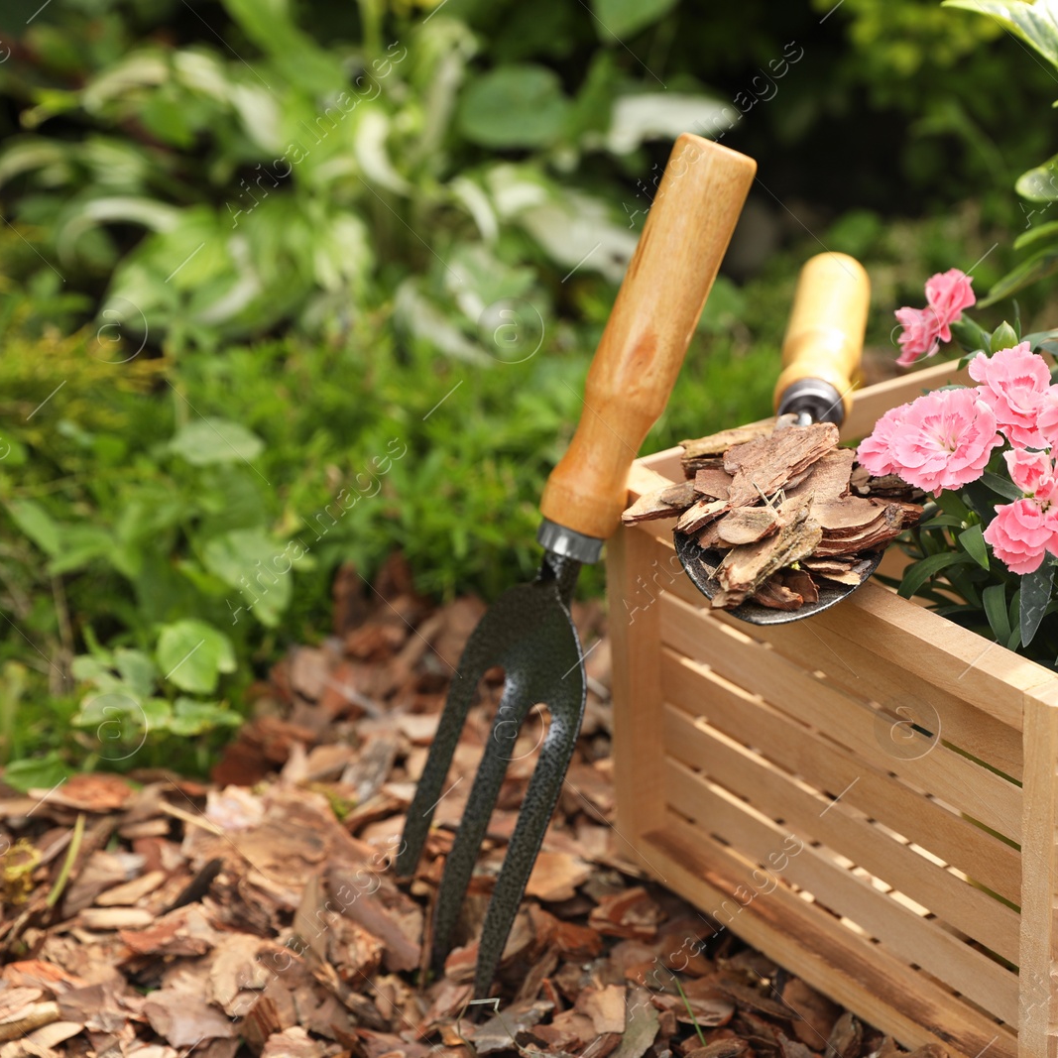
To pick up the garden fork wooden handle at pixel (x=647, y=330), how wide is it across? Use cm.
2.6
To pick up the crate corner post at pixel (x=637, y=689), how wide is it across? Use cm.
1.7
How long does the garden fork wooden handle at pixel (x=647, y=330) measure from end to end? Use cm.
13.4
